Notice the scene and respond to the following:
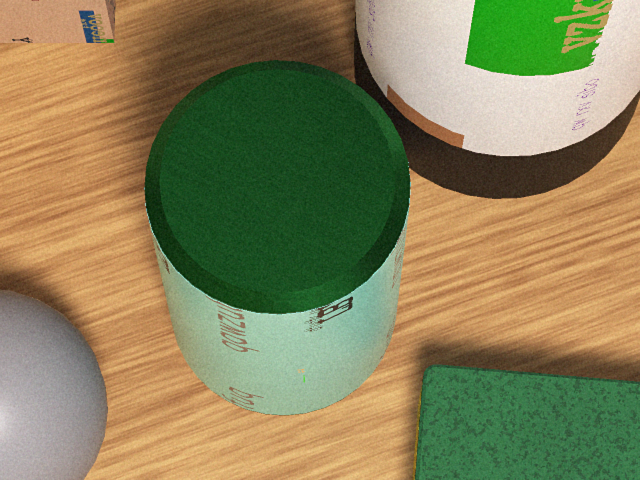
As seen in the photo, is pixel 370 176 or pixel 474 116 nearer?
pixel 370 176

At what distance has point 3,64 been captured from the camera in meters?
0.734

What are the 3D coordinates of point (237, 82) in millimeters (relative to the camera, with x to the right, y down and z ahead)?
(-21, -39, 602)

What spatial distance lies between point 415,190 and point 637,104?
0.071 meters

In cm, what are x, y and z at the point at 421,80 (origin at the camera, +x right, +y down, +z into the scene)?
(2.7, -4.3, 65.1)

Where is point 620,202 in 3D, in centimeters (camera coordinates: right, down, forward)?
(9.0, -1.1, 72.1)

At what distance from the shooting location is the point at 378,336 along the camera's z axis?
66.5 cm

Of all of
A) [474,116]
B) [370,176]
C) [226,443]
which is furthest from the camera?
[226,443]

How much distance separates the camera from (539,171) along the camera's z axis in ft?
2.296

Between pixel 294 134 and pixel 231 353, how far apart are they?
0.071 metres

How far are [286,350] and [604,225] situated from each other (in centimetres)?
13.7

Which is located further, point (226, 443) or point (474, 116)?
point (226, 443)

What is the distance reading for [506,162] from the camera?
689mm

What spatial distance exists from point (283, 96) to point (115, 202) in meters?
0.133

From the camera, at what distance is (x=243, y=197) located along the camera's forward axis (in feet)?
1.947

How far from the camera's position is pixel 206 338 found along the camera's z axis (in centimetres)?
63.8

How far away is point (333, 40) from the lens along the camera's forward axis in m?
0.736

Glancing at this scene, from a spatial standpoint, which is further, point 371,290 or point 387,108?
point 387,108

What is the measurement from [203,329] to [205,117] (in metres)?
0.062

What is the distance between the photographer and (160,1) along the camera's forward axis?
740 mm

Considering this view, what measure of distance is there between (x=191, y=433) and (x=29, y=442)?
7.3cm

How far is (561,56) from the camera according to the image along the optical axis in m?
0.610

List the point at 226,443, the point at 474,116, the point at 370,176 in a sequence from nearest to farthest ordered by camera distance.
the point at 370,176
the point at 474,116
the point at 226,443
